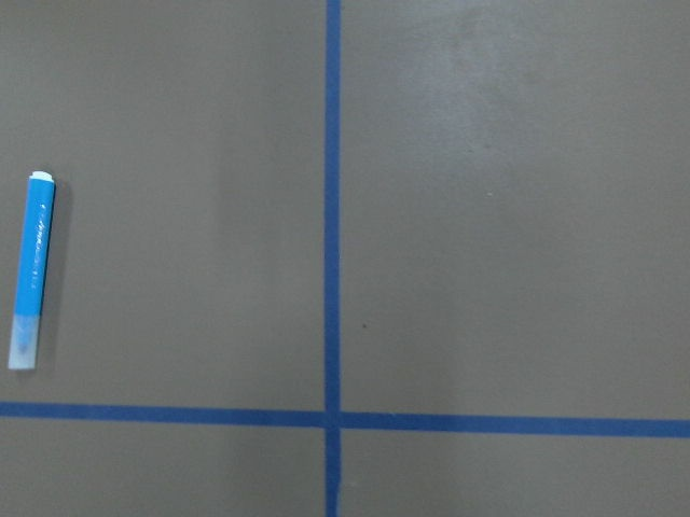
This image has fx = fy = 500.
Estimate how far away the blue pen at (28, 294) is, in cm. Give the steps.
True size ≈ 13.7 cm
Opposite edges: (21, 369), (42, 172)
Apparent size = √((42 - 21)² + (369 - 172)²) = 198 px
Distance from the camera = focal length × true size / apparent size = 500 × 13.7 / 198 = 34.6 cm
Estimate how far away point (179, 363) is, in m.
0.327
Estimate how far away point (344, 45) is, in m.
0.339
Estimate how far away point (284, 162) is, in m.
0.335
